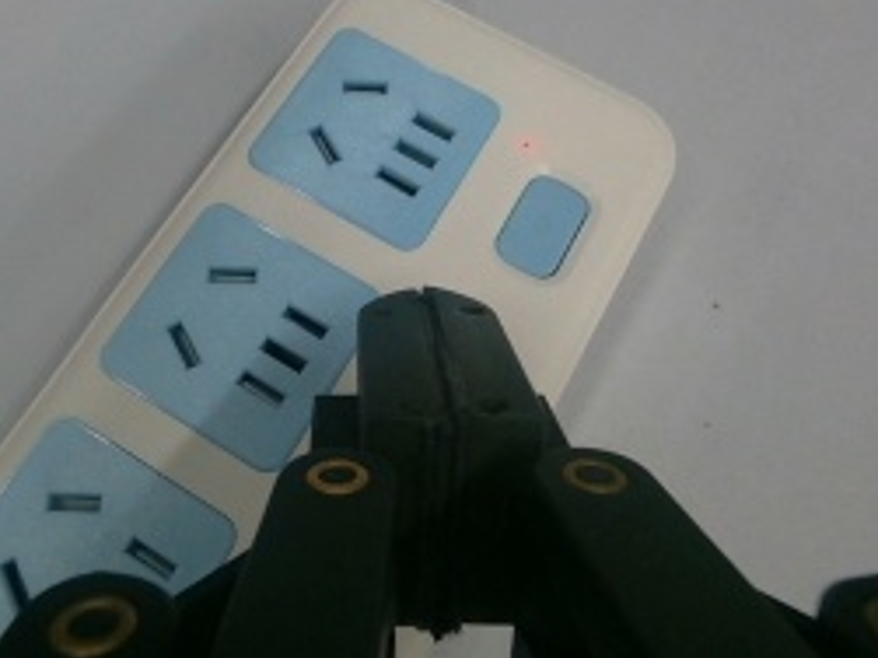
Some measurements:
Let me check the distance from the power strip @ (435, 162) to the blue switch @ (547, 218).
21 millimetres.
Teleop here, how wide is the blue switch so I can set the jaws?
11 millimetres.
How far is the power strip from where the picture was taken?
132 millimetres.
